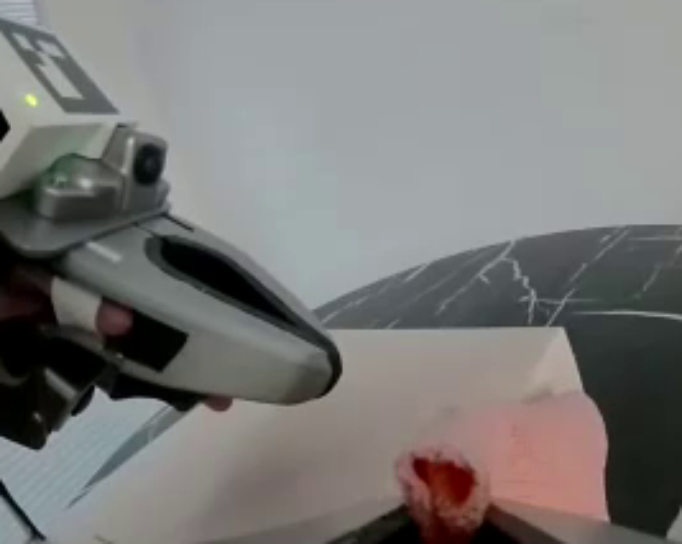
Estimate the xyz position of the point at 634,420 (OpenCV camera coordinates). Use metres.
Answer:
(0.155, 0.081, 0.158)

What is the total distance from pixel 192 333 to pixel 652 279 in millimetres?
357

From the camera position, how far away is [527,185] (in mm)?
734

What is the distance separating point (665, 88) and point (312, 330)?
79.4 cm

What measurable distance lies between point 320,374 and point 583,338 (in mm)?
215

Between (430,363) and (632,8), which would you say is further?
(632,8)

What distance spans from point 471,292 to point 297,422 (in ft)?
0.933

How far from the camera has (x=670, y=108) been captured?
0.529 m

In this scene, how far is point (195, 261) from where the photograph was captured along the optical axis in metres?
0.183

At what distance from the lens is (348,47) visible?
82.5cm

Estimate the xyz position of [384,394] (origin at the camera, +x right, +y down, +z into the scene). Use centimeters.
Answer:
(2.1, 6.6, 20.1)

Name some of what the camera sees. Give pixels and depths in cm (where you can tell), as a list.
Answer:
- cloth [440,483]
- board [335,427]: 19.5 cm

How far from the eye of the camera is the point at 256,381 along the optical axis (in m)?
0.142

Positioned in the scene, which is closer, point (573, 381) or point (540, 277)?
point (573, 381)

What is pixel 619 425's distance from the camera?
0.528ft

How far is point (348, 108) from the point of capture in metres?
0.880

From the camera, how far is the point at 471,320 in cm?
36.4

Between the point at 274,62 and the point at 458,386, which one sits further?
the point at 274,62
